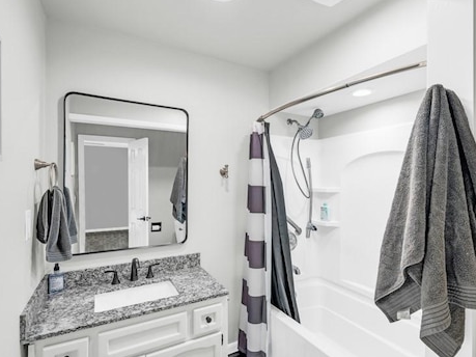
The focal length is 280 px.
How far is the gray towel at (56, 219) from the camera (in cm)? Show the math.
Opposite edges: (46, 190), (57, 262)
Physical span: about 37.4 cm
Apparent span = sqrt((57 - 46)^2 + (262 - 190)^2) = 73 px
Distance from the camera = focal length * physical span / apparent span = 280 * 37.4 / 73 = 143.5 cm
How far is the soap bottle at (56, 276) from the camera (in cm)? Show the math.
Opposite edges: (56, 263), (56, 293)
Physical span: about 17.9 cm
Apparent span = 293 - 263 = 30 px
Distance from the camera = focal length * physical span / apparent span = 280 * 17.9 / 30 = 167.1 cm
